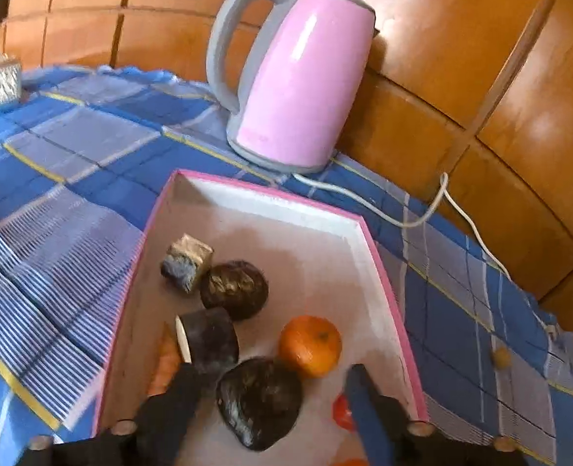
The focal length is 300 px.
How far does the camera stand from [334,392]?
175 mm

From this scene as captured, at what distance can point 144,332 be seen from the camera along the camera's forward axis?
0.524 ft

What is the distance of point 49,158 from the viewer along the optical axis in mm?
259

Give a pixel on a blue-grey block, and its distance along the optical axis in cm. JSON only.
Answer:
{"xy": [187, 262], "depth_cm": 17.9}

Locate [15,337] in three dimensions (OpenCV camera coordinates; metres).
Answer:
(-0.163, 0.053, 0.118)

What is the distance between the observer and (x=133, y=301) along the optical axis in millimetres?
159

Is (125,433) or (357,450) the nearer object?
(125,433)

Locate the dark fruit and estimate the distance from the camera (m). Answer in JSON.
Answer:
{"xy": [259, 403], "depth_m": 0.123}

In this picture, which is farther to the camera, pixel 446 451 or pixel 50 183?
pixel 50 183

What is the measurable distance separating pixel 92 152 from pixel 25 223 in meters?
0.13

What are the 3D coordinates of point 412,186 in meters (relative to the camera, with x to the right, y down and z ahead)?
(0.226, -0.090, 0.509)

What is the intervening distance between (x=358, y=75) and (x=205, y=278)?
0.981ft

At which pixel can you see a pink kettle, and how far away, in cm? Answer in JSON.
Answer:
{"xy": [302, 78], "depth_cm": 30.3}

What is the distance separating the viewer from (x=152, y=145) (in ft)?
1.09

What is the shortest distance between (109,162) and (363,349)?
0.31 metres

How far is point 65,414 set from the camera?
0.10 metres

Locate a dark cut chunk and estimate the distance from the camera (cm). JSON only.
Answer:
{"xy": [208, 347], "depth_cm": 14.0}

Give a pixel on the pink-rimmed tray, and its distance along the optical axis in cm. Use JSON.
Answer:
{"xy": [391, 300], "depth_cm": 22.5}

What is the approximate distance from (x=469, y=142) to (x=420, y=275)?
0.932 feet

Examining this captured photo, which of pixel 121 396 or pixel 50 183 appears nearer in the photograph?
pixel 121 396

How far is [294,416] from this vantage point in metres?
0.13

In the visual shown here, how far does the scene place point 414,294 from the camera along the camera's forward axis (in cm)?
29.6
